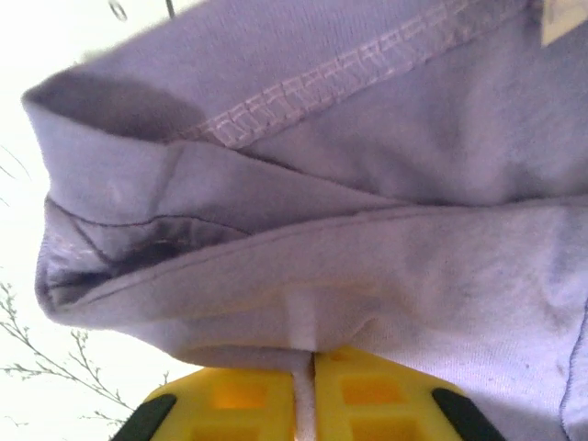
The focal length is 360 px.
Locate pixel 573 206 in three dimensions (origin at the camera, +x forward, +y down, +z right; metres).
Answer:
(0.074, -0.003, 0.057)

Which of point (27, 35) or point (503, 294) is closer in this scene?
point (27, 35)

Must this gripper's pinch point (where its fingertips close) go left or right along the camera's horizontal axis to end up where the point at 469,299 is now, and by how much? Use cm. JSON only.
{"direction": "right", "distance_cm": 3.7}

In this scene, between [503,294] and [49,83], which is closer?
[49,83]

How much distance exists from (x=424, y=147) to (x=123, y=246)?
0.06 meters

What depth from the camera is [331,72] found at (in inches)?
2.42

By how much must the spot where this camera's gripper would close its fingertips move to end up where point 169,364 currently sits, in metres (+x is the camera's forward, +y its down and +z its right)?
(0.001, 0.004, -0.036)

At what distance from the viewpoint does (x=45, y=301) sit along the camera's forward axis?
74mm

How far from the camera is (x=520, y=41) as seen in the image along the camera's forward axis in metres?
0.06

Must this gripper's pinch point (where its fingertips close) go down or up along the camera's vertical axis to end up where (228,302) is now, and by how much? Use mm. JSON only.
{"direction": "up", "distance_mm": 19}

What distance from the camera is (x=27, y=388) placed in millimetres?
99

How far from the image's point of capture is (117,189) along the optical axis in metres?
0.07

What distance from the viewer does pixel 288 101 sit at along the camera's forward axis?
2.48 inches

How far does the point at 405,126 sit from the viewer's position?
0.07 meters

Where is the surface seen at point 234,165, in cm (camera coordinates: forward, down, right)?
(6.6, -1.0, -1.2)

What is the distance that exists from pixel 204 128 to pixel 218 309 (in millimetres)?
34

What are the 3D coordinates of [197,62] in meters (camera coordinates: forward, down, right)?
(0.060, -0.027, -0.017)

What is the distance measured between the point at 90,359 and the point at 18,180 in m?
0.05

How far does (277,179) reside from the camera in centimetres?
6.8

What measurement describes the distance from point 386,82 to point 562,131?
0.04m

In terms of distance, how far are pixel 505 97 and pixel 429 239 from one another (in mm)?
30

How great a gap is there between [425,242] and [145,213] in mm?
57

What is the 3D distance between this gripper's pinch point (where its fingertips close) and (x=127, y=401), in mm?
54

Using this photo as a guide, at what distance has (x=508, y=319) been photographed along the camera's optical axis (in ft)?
0.28
